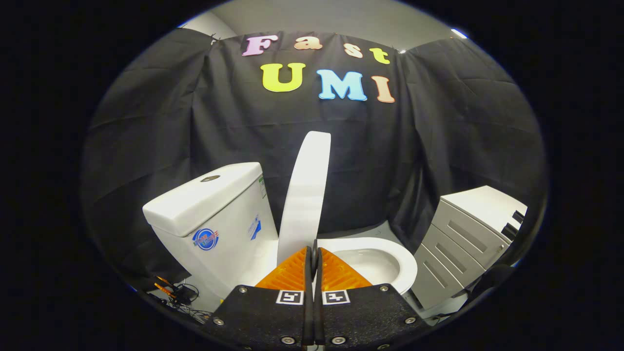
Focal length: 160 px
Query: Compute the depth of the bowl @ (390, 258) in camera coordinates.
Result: The bowl @ (390, 258) has a depth from the camera of 16.8 inches.
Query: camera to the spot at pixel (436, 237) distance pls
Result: From the lens, the spot at pixel (436, 237) is about 17.3 inches away.
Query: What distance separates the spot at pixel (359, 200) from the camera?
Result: Relative to the camera, the spot at pixel (359, 200) sits at a depth of 46.1 inches.
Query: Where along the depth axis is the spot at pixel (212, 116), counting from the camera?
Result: From the viewpoint of this photo, the spot at pixel (212, 116) is 33.5 inches away.
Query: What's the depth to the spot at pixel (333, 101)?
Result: From the look of it, the spot at pixel (333, 101) is 38.4 inches from the camera.
